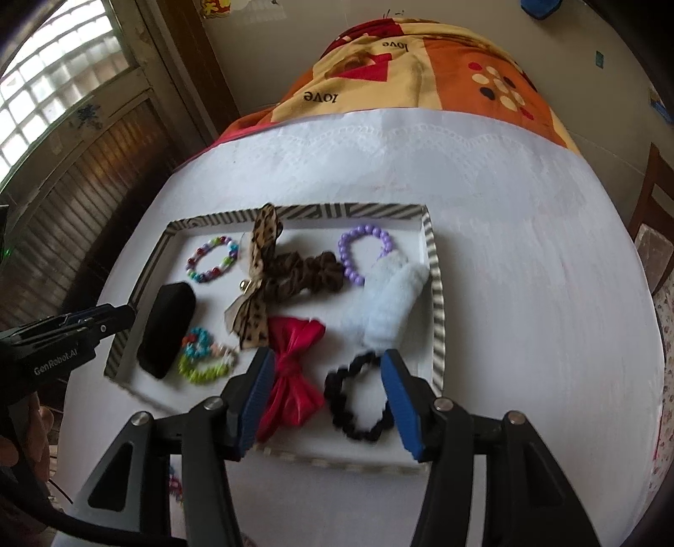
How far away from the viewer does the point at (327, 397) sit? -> Close to 18.2 centimetres.
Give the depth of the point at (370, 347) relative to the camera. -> It's roughly 18.8 centimetres from the lens.
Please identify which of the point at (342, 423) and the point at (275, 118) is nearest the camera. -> The point at (342, 423), it seems.
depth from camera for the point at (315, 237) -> About 27.8 centimetres from the camera.
